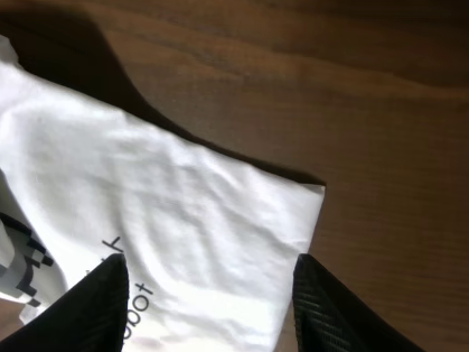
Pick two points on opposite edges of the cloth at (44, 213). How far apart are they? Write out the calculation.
Physical size ≈ 13.0 cm
Edge pixels: (7, 298), (95, 101)
Size in pixels = sqrt((95 - 7)^2 + (298 - 101)^2) = 216 px
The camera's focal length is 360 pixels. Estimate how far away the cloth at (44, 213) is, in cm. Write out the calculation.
Distance = focal length * physical size / size in pixels = 360 * 13.0 / 216 = 21.7 cm
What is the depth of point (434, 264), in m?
0.235
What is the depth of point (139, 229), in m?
0.250
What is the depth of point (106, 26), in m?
0.233
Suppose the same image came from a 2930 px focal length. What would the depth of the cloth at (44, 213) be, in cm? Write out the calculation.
Distance = focal length * physical size / size in pixels = 2930 * 13.0 / 216 = 176.3 cm
